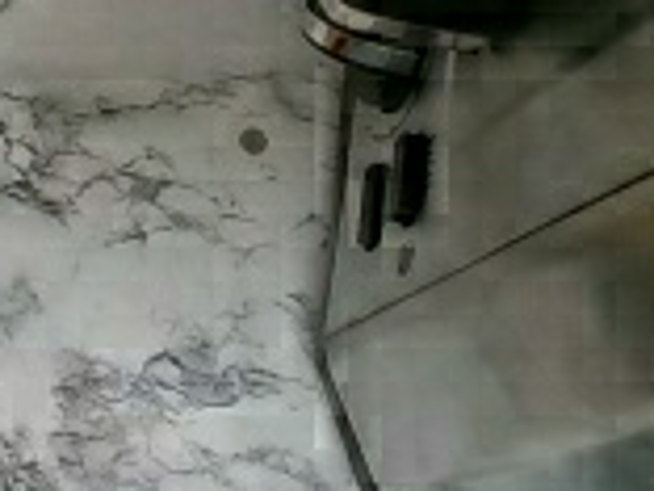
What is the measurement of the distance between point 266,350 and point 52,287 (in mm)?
46

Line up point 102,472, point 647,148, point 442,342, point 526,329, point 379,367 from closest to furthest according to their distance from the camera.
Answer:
point 647,148 → point 526,329 → point 442,342 → point 379,367 → point 102,472

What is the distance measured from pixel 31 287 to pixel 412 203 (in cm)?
8.5

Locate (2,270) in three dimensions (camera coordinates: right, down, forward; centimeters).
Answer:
(-6.5, 0.5, 25.6)

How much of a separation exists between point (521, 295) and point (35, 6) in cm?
13.7

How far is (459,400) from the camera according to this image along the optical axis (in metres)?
0.205

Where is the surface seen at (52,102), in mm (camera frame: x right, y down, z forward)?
(-58, -30, 268)

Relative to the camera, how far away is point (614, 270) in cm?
16.6

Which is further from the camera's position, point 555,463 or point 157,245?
point 157,245

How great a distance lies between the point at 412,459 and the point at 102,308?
0.243ft

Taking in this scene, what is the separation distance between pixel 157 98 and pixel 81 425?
72mm

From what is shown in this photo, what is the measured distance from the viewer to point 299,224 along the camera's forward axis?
11.05 inches

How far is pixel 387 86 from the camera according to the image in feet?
0.761

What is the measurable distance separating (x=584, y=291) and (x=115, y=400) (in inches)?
4.57

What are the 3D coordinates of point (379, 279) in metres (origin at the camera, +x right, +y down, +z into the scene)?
(0.009, 0.006, 0.226)

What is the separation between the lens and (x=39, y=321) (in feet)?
0.839

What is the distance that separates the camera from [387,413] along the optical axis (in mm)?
227

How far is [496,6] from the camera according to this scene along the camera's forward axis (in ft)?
0.632

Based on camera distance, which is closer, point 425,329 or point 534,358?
point 534,358

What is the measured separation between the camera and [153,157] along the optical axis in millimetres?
272

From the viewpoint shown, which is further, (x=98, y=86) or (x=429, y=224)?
(x=98, y=86)

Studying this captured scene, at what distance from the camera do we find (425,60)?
8.75 inches

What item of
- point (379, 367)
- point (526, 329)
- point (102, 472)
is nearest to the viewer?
point (526, 329)
